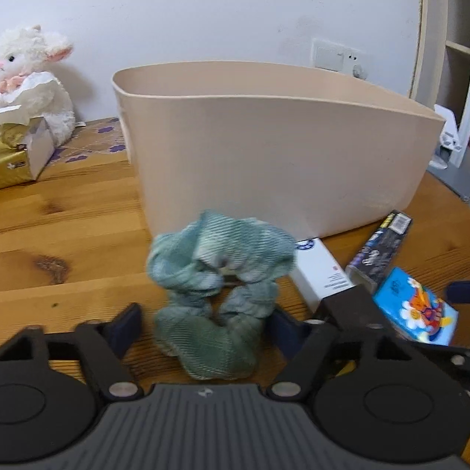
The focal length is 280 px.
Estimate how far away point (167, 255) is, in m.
0.13
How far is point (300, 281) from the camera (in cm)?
17.7
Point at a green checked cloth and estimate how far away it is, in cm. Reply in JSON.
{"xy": [187, 262], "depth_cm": 12.7}
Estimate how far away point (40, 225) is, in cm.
23.6
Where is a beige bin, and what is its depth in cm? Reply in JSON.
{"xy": [307, 151], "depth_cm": 13.9}
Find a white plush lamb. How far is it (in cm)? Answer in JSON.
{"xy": [22, 54], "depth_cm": 28.1}
